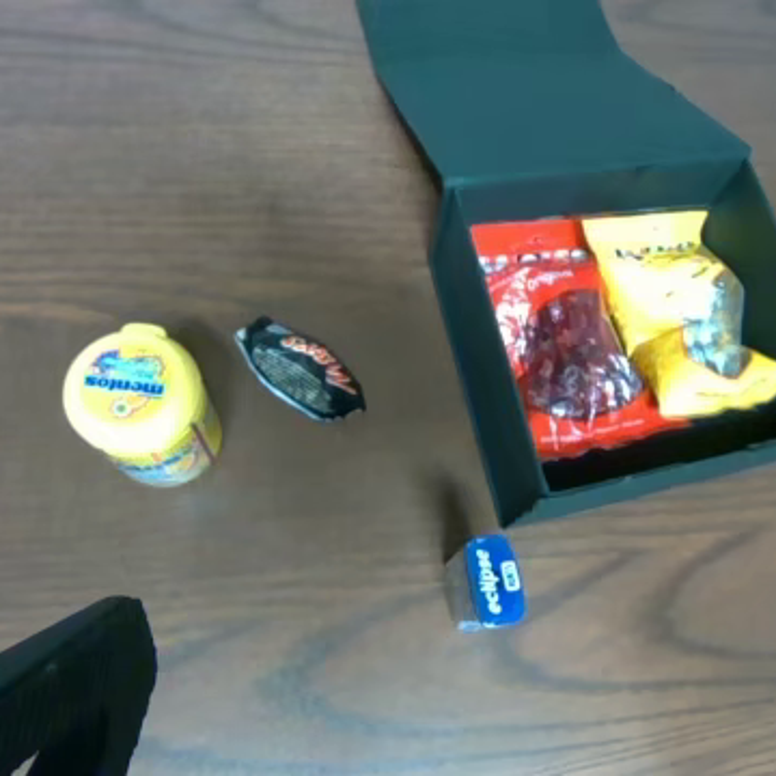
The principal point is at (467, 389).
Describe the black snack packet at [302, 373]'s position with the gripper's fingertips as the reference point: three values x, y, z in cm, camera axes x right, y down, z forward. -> (-9.3, -4.2, 30.1)
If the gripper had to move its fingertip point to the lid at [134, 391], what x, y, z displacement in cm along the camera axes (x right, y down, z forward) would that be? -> (-14.2, -3.3, 20.5)
